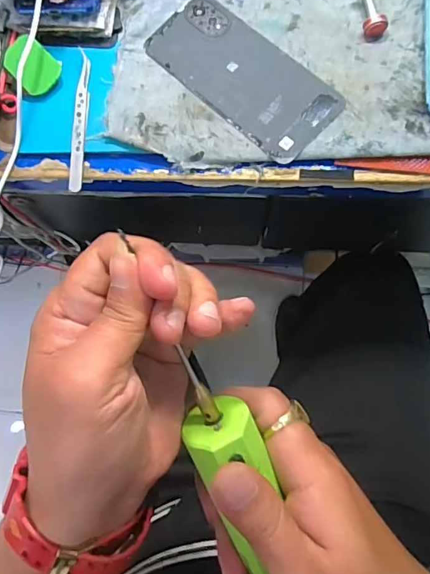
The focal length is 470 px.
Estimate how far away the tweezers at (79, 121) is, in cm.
38.0
